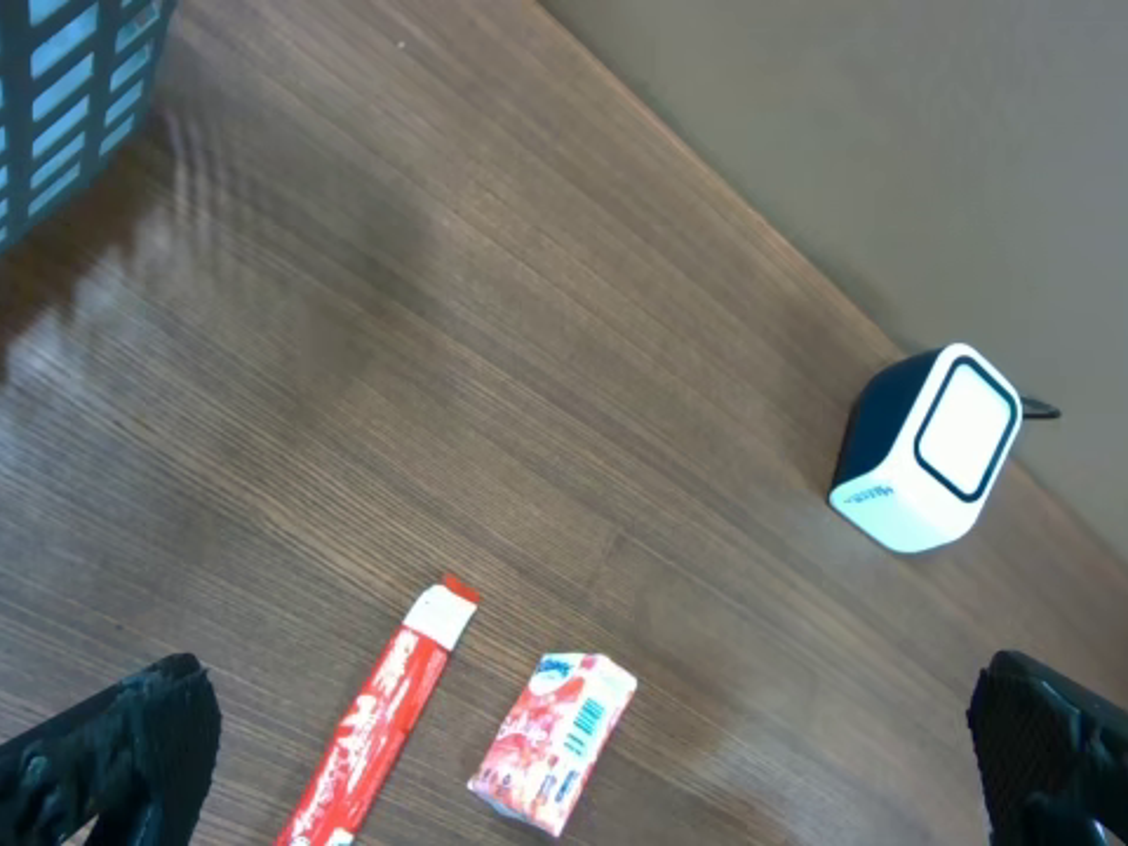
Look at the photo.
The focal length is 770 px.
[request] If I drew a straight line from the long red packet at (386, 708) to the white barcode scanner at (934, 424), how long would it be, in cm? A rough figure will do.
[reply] Around 37 centimetres
